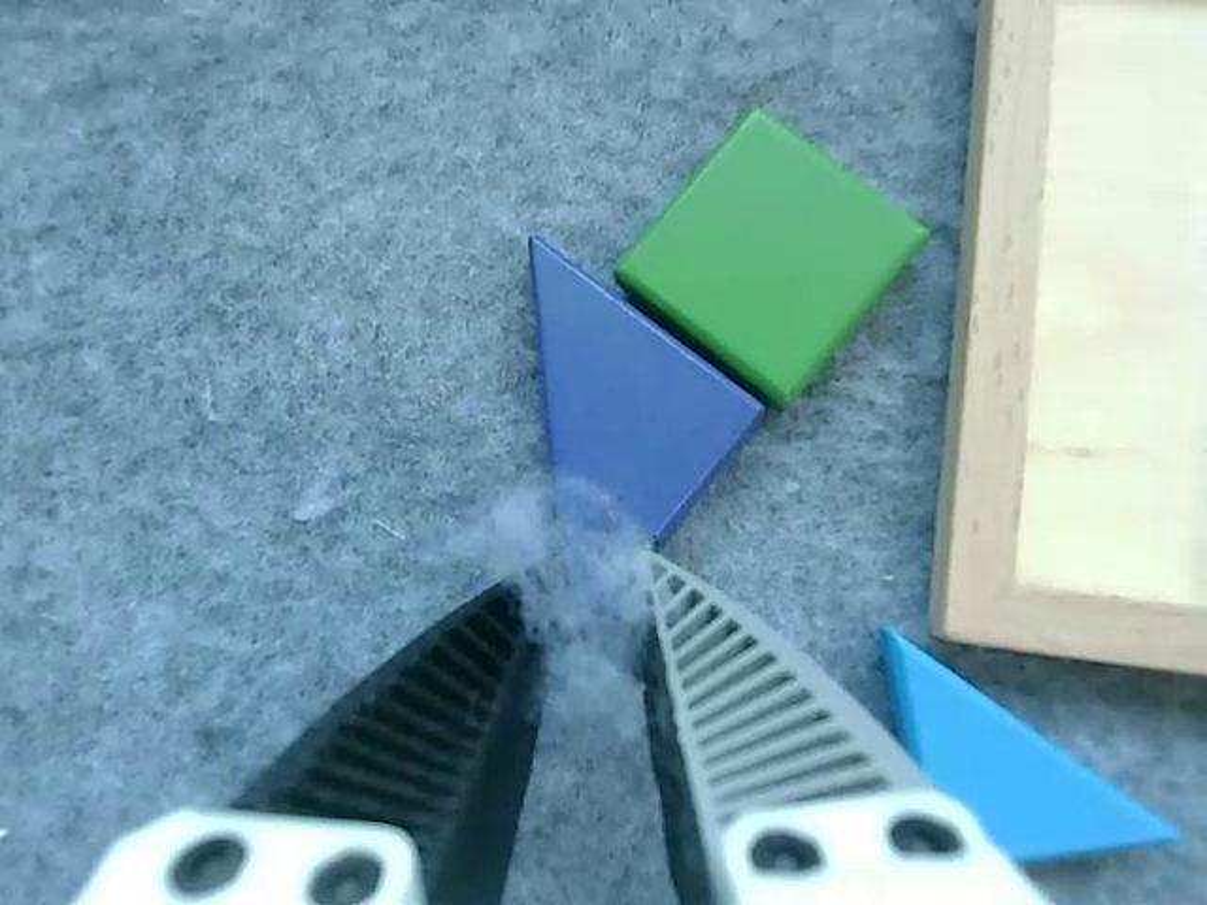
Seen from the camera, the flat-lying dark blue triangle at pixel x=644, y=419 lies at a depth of 129 millimetres.
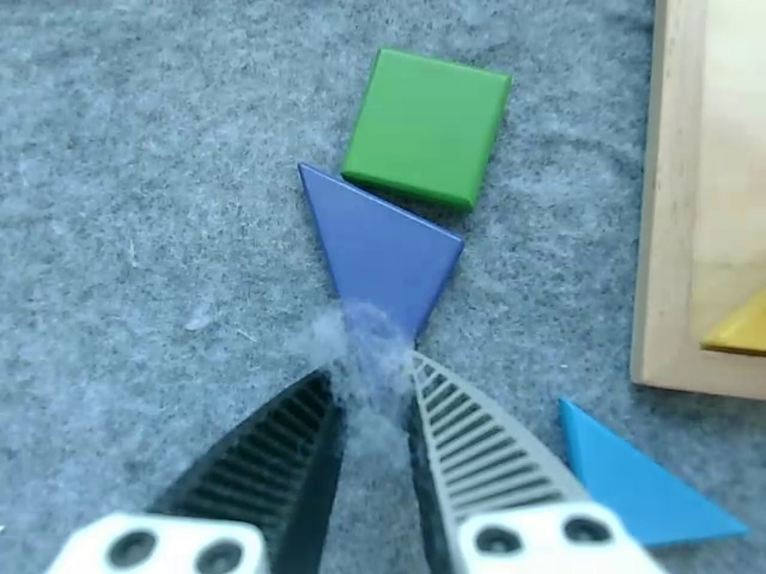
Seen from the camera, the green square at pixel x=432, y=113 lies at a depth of 133 millimetres.
